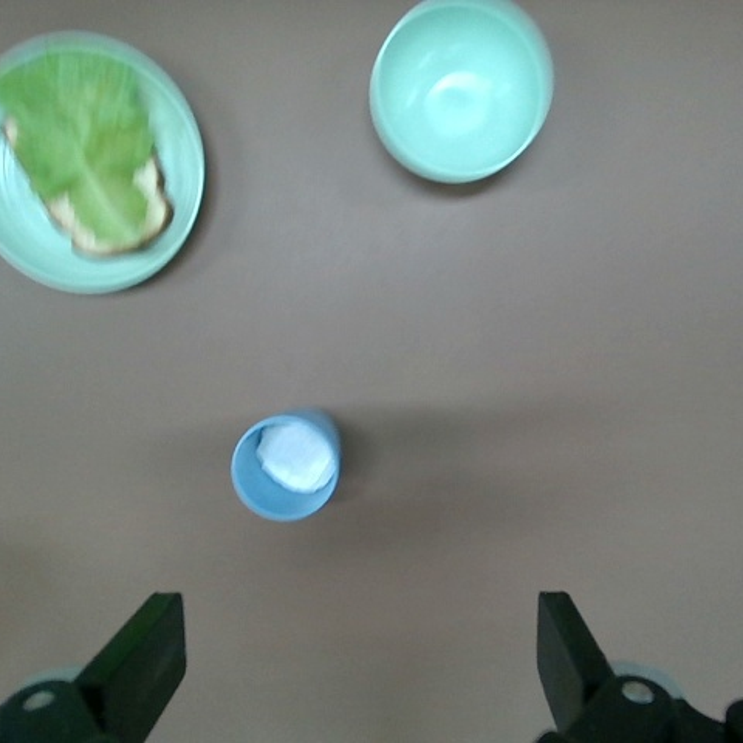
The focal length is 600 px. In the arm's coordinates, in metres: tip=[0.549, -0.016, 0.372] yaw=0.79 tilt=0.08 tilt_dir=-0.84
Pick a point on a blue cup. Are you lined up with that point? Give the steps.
Blue cup: pixel (288, 457)
Going straight down, the gripper lands at: (391, 376)
Offset right in the picture: about -0.087 m
Offset up in the picture: about -0.059 m
Picture right, in the arm's axes = (cos(yaw), sin(yaw)) = (cos(0.79), sin(0.79)) = (0.704, 0.710)
Picture up, in the arm's axes = (-sin(yaw), cos(yaw)) = (-0.710, 0.704)
Move = offset right * picture right + offset up * picture up = -0.087 * (0.704, 0.710) + (-0.059) * (-0.710, 0.704) = (-0.019, -0.103) m
Target = tip + move = (0.549, -0.016) + (-0.019, -0.103) = (0.530, -0.119) m
Length of the move = sqrt((-0.019)^2 + (-0.103)^2) = 0.105 m
Lined up (within 0.02 m)? 0.105 >= 0.02, so no
